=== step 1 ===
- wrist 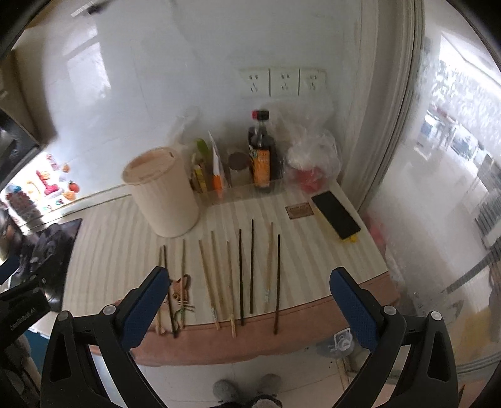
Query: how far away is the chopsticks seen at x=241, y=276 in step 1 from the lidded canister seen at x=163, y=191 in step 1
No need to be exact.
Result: roughly 246mm
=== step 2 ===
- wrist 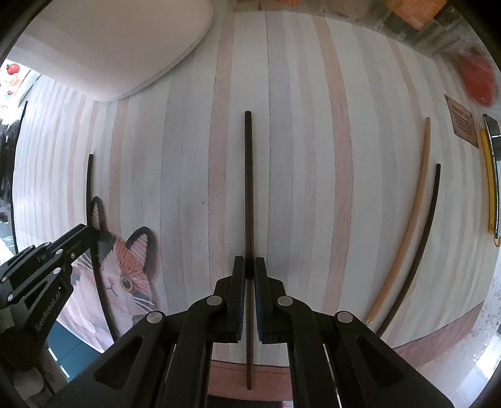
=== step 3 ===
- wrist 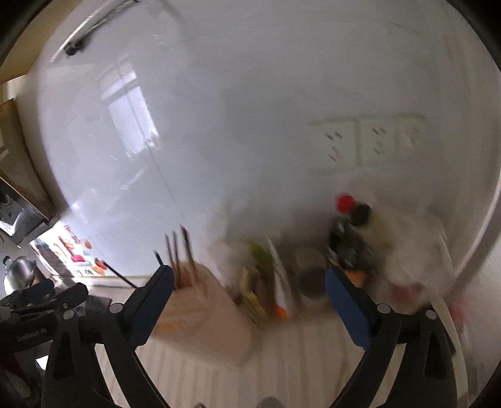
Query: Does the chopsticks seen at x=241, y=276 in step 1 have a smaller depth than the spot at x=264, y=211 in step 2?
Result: no
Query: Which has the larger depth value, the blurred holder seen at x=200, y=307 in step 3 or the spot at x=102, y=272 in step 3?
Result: the spot at x=102, y=272 in step 3
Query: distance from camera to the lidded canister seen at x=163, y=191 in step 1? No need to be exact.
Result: roughly 375mm
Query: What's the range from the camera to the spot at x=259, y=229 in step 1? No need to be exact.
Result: roughly 491mm
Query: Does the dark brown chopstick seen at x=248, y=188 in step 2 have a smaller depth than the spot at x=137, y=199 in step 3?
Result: yes
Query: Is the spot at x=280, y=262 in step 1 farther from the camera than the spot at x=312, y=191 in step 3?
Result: yes
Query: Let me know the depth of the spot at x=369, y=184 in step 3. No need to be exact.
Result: roughly 343mm
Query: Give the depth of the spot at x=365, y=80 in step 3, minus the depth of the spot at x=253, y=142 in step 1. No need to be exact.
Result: -232mm
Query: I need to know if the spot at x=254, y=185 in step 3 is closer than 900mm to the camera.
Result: yes
